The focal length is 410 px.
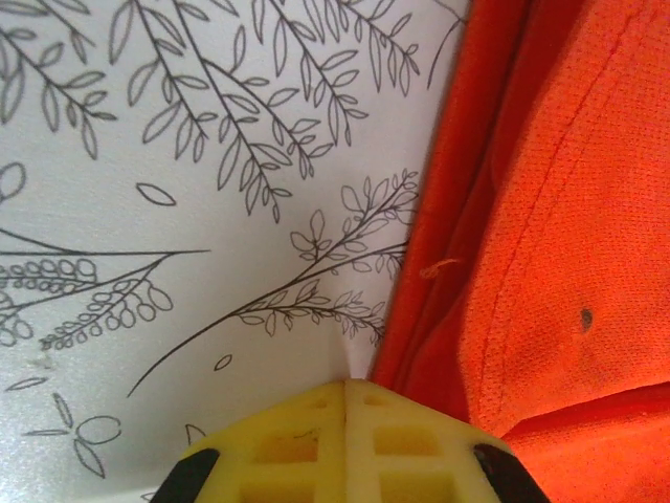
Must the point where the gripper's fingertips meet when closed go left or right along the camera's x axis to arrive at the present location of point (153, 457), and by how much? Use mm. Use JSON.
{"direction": "left", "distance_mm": 38}

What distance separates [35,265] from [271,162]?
1.45 inches

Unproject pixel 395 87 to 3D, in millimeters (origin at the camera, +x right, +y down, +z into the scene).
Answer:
(10, -28, 69)

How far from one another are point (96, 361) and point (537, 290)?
0.286 feet

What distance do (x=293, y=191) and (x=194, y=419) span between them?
0.048 m

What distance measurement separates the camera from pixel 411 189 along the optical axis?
7.8 centimetres

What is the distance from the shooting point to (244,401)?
0.082m

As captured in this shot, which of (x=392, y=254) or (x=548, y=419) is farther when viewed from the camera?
(x=548, y=419)

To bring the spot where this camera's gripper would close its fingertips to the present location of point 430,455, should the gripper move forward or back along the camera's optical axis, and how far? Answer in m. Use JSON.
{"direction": "back", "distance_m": 0.027}

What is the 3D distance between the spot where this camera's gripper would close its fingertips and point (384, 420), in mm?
23

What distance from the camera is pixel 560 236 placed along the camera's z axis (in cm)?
8.9

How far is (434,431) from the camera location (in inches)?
2.69

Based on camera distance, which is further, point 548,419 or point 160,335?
point 548,419

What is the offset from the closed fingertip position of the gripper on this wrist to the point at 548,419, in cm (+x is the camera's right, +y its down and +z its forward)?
(6.1, 1.6, 2.7)

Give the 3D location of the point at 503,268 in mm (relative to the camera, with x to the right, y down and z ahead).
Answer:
(31, 3, 78)

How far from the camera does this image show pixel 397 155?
0.074 meters

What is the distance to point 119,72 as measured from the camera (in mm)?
52

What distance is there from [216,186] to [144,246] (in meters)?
0.014

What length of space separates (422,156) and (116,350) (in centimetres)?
6.3

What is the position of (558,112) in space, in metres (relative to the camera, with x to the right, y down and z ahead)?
(0.039, -0.025, 0.071)

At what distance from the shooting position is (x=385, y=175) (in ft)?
0.245

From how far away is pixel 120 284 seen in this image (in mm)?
63

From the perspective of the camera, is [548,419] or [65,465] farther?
[548,419]

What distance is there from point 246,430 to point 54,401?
1.24 inches

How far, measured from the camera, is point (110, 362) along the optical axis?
2.64 inches
